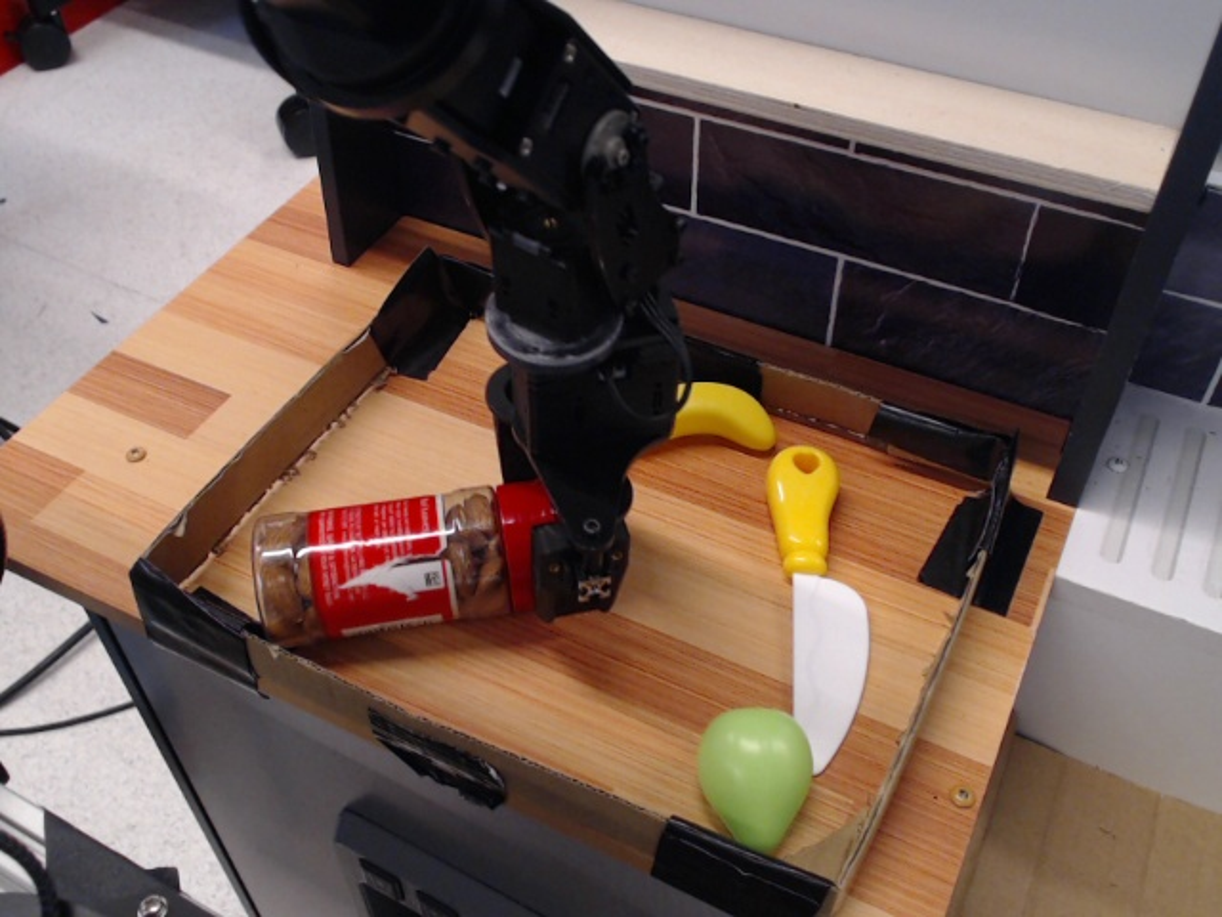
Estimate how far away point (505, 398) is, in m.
0.397
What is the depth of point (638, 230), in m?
0.301
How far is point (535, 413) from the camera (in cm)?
34.1
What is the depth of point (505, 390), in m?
0.398
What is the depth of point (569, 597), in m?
0.392
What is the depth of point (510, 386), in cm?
39.7
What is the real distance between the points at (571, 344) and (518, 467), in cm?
11.6
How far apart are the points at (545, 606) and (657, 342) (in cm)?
10.3
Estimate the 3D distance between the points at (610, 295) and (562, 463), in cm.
7.2
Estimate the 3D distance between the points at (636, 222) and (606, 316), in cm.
3.9
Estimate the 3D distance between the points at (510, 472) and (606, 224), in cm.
16.6
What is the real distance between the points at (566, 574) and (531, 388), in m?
0.064
